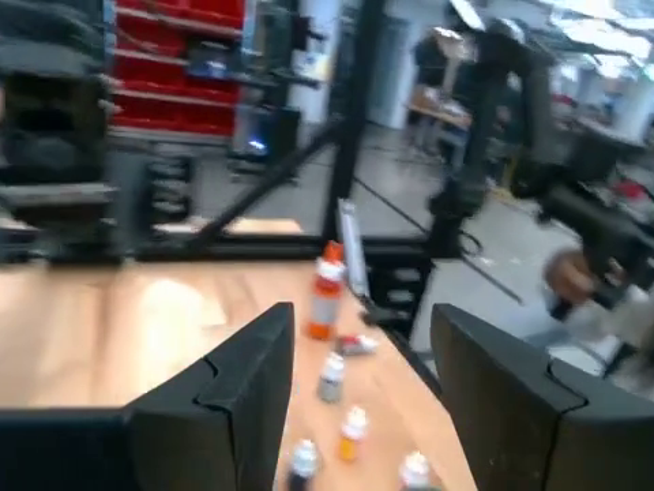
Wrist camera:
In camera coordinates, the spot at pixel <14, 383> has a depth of 15.3 inches.
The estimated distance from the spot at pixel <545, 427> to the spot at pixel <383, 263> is 28.6 inches.
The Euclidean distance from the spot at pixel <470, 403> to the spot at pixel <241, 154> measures 174.5 inches.
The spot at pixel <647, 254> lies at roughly 19.9 inches from the camera.
